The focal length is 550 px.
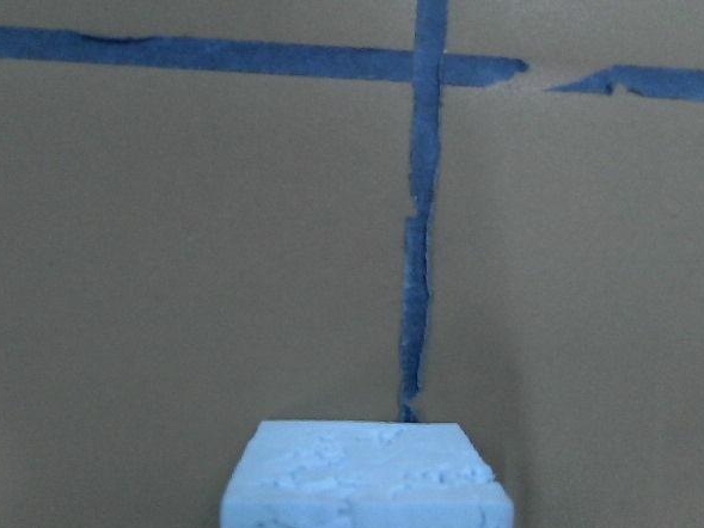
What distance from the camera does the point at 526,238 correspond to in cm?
17.7

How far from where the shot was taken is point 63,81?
0.564 ft

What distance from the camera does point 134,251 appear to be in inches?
6.80

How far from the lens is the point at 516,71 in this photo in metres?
0.177

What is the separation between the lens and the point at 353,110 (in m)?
0.175

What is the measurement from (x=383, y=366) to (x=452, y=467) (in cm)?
4.8

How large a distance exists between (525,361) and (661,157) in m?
0.079

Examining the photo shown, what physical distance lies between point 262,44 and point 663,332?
15.8 cm

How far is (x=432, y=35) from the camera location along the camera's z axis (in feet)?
0.577

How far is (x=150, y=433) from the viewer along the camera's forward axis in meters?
0.173

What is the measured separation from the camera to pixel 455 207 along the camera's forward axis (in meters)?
0.176

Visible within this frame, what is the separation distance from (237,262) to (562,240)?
104mm

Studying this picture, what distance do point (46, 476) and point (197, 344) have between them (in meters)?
0.062

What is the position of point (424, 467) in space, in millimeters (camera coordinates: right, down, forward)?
(17, 49, 132)

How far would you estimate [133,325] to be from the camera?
0.173m

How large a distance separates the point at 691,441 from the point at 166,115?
198 millimetres

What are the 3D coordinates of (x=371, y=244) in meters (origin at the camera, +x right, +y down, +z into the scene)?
(0.006, -0.006, 0.175)

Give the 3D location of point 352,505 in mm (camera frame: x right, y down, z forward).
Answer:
(0, 50, 115)
